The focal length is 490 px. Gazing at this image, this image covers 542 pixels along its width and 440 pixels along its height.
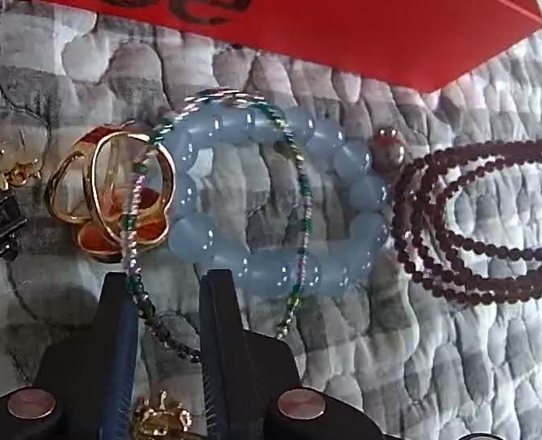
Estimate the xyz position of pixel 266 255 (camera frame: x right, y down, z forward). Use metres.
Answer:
(-0.001, 0.009, 0.156)

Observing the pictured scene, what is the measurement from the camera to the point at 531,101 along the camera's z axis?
0.927 feet

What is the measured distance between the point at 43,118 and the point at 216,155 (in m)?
0.048

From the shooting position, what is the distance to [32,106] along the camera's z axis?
12.9 cm

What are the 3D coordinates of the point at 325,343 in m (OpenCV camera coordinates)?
(0.016, 0.035, 0.164)

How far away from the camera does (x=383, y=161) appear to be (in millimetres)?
193

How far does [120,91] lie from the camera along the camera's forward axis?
145 millimetres

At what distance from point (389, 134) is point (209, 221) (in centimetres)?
7.9

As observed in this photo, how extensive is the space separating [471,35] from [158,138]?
0.112m

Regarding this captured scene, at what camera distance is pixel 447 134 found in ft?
0.738

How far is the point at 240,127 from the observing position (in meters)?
0.163

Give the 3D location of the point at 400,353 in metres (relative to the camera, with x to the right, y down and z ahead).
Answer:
(0.041, 0.042, 0.179)

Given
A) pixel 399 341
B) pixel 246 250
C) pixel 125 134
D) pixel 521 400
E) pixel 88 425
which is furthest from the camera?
pixel 521 400

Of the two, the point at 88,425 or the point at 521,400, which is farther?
the point at 521,400

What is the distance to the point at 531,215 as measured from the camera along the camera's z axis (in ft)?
0.819

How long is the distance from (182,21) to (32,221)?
0.239 ft

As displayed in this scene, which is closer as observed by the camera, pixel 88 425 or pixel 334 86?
pixel 88 425

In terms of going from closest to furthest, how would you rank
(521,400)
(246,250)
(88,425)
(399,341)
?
1. (88,425)
2. (246,250)
3. (399,341)
4. (521,400)

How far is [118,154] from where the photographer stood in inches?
5.11

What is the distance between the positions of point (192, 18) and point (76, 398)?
0.113 metres

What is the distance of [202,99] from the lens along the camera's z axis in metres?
0.160

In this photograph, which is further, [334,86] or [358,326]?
[334,86]

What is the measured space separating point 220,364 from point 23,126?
75 mm
